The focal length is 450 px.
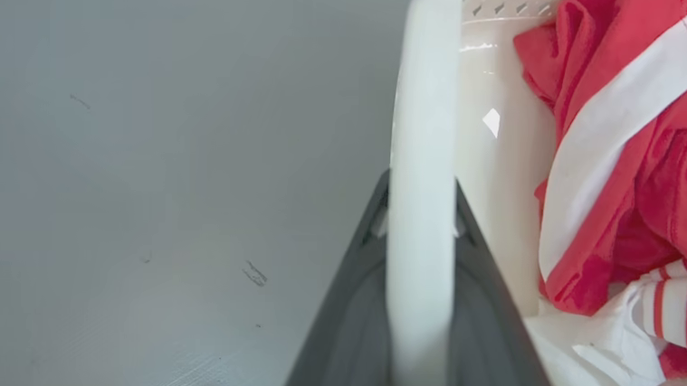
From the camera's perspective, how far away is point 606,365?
0.172 m

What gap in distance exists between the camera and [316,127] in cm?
23.4

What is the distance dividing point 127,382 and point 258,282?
8.0cm

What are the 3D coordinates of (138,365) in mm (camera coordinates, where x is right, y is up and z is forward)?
(-100, -85, 238)

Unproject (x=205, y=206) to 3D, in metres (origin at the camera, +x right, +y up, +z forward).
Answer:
(-0.068, -0.006, 0.233)

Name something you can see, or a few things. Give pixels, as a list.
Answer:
- white loop handle (422,117)

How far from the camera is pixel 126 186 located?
9.18 inches

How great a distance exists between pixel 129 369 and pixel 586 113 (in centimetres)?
24.4

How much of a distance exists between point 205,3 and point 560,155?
19.1 cm

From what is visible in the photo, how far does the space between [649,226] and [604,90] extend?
5.7 centimetres

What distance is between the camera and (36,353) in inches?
9.39

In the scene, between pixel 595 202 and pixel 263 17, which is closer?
pixel 595 202

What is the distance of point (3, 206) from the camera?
236 mm

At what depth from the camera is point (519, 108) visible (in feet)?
0.657

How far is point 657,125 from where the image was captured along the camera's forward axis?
15.4 centimetres

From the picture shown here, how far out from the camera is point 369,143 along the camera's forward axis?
0.782ft

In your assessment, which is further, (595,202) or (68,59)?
(68,59)

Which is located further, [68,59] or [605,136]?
[68,59]
